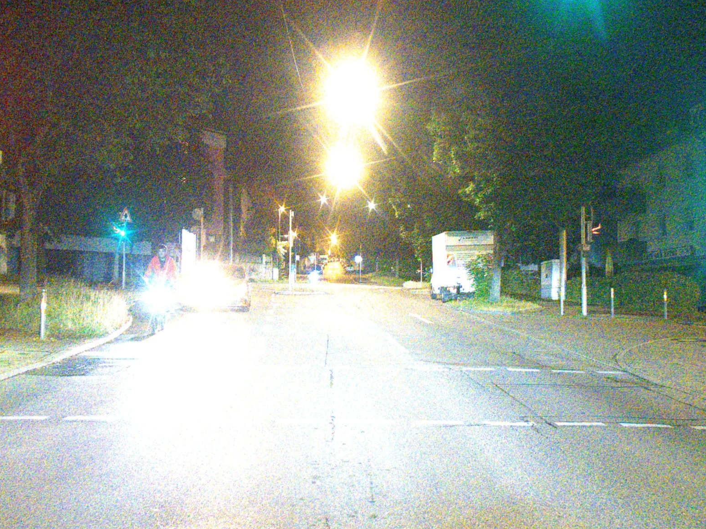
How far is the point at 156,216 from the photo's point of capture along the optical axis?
47.4m

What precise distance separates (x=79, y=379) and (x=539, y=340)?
33.3 ft

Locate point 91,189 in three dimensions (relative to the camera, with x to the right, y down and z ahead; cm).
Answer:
(-1552, -427, 4355)

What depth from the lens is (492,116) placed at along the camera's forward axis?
25644 mm

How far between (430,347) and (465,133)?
16.0m

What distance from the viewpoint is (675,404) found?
8.63 meters

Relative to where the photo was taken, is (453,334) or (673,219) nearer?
(453,334)

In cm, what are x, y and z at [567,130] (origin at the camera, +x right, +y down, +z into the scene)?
(853, -507, 2906)

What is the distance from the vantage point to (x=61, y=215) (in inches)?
1684

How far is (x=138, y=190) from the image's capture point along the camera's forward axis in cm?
4979

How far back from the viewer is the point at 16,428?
22.7 ft

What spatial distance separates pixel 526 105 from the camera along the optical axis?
25.0 meters

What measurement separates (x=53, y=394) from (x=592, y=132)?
2471cm

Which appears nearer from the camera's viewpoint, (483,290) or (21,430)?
(21,430)

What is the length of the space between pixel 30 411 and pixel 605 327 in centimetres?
1475

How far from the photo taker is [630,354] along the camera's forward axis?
43.4 feet

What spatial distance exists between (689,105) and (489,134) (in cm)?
2038

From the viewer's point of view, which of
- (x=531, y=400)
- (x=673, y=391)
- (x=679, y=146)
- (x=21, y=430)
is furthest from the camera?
(x=679, y=146)

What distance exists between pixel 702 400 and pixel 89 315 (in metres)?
11.5

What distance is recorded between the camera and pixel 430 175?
43.2m

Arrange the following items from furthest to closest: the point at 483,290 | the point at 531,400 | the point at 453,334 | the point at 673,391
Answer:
1. the point at 483,290
2. the point at 453,334
3. the point at 673,391
4. the point at 531,400

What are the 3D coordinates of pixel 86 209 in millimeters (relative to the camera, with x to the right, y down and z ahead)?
(-15841, -3114, 43516)

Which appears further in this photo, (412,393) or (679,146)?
(679,146)
